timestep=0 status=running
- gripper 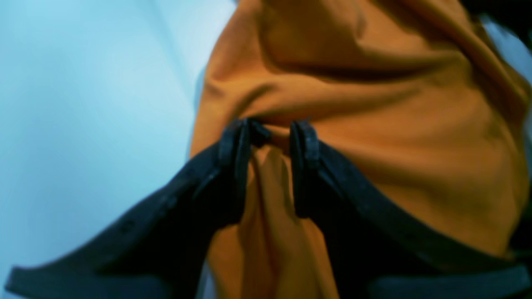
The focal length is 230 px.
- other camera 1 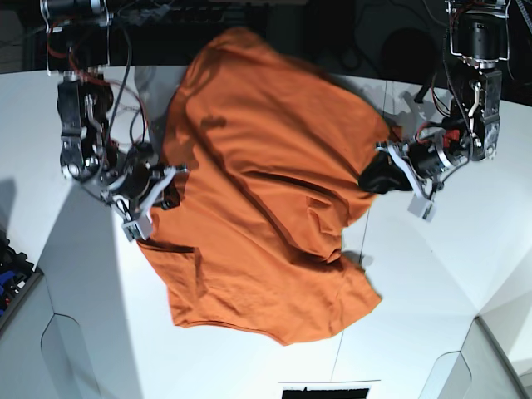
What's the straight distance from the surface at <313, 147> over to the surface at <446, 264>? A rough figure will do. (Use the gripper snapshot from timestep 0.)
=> 5 centimeters.
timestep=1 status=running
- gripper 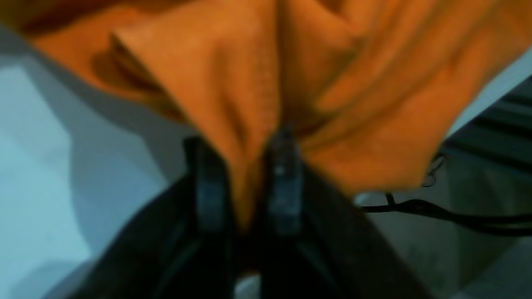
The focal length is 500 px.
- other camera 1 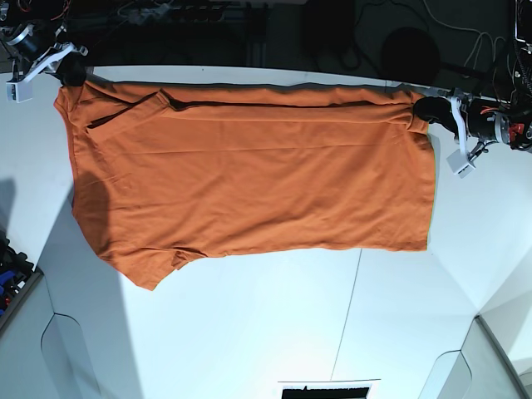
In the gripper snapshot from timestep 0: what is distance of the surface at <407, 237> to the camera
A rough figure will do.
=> 5 centimeters.
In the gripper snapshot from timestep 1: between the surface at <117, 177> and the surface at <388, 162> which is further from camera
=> The surface at <388, 162>.
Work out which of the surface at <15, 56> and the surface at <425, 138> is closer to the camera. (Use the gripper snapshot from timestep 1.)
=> The surface at <15, 56>.
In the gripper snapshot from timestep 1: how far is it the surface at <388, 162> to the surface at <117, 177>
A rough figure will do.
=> 7 centimeters.
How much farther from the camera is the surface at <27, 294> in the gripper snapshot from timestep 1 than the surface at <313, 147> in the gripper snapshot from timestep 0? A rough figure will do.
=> 3 centimeters.
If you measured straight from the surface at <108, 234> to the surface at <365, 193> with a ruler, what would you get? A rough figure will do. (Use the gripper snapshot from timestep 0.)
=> 7 centimeters.
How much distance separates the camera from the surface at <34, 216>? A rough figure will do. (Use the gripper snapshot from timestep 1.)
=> 11 centimeters.
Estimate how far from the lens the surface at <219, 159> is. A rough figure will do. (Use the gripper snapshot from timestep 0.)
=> 8 centimeters.
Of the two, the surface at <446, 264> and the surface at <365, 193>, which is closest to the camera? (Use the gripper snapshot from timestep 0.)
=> The surface at <446, 264>.
